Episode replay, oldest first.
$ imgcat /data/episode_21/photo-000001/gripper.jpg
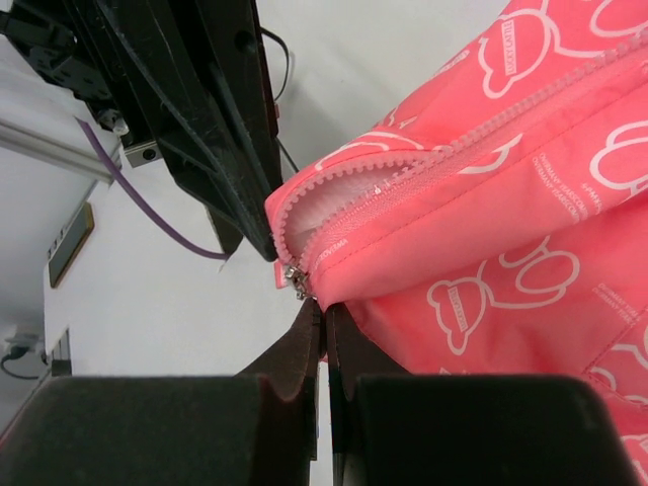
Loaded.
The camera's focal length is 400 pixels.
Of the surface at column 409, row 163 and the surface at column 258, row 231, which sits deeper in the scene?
The surface at column 258, row 231
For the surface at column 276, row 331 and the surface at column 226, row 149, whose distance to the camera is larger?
The surface at column 276, row 331
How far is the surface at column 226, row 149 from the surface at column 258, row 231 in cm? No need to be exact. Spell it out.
Four centimetres
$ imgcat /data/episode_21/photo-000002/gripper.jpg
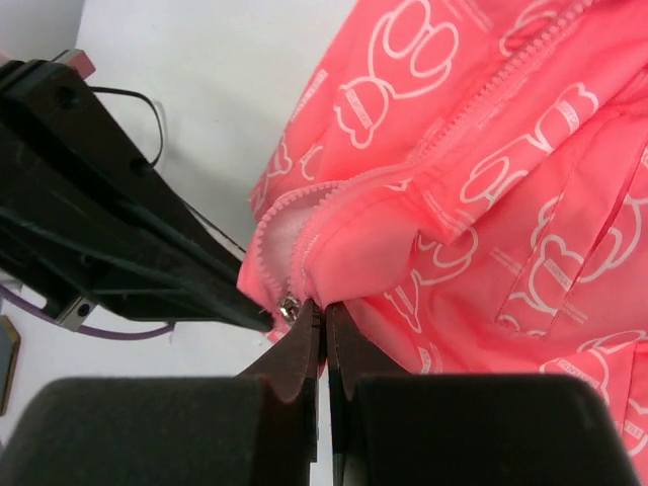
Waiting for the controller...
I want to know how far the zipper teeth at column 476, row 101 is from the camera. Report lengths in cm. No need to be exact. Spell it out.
Twenty centimetres
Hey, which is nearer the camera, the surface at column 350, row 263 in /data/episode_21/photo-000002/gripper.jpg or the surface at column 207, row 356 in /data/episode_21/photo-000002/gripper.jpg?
The surface at column 350, row 263 in /data/episode_21/photo-000002/gripper.jpg
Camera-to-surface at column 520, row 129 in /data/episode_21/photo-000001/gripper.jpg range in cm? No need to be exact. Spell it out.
Fourteen centimetres
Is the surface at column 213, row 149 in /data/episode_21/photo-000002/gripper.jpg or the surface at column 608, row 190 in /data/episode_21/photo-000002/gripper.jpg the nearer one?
The surface at column 608, row 190 in /data/episode_21/photo-000002/gripper.jpg
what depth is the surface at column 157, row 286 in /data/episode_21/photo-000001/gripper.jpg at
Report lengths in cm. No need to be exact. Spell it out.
Fifty-one centimetres
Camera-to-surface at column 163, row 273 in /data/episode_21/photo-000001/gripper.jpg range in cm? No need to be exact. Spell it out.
Fifty-one centimetres
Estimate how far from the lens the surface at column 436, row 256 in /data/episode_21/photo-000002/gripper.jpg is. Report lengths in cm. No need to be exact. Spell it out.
Twenty-two centimetres
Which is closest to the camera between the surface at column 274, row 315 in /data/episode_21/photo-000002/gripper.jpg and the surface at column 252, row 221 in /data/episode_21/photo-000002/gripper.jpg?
The surface at column 274, row 315 in /data/episode_21/photo-000002/gripper.jpg
